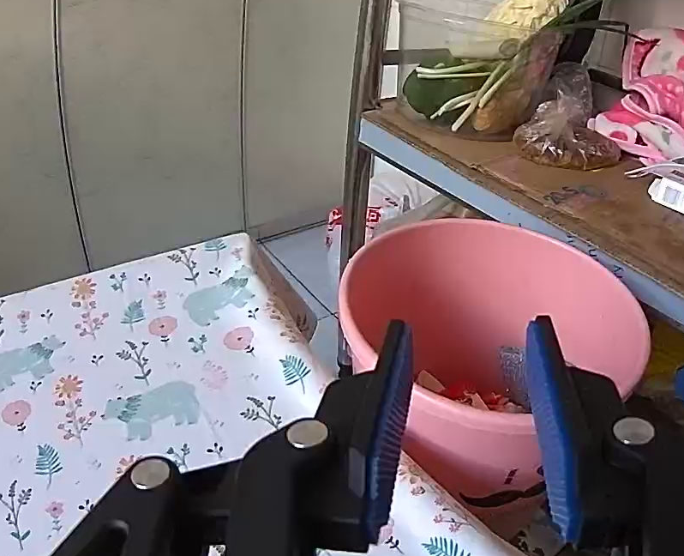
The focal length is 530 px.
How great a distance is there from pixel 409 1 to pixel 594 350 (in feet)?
1.451

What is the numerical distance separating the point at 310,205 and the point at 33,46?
31.10 inches

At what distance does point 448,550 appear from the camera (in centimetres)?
23.9

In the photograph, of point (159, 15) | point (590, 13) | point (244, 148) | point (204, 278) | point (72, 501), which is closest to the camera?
point (72, 501)

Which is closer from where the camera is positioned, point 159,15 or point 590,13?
point 590,13

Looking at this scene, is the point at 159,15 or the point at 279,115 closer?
the point at 159,15

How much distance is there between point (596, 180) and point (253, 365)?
1.347 feet

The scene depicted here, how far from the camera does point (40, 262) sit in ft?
3.259

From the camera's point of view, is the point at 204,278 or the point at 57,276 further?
the point at 57,276

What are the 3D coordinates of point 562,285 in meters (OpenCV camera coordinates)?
(0.189, 0.009, 0.429)

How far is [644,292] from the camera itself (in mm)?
418

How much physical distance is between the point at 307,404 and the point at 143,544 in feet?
0.862

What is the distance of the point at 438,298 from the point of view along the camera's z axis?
0.468 m

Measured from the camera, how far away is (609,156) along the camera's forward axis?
1.790ft

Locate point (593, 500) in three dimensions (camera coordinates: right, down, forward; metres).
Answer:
(0.035, 0.034, 0.067)

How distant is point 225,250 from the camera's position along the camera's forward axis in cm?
44.0

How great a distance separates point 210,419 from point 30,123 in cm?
81.4

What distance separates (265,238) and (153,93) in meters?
0.483

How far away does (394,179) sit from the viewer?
4.015 ft

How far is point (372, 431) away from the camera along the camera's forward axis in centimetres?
8.8

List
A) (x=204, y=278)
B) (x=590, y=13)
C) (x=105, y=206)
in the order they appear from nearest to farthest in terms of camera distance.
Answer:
1. (x=204, y=278)
2. (x=590, y=13)
3. (x=105, y=206)

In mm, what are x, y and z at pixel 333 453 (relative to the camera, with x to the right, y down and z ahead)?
(-3, 29, 86)

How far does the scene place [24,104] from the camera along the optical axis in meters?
0.815
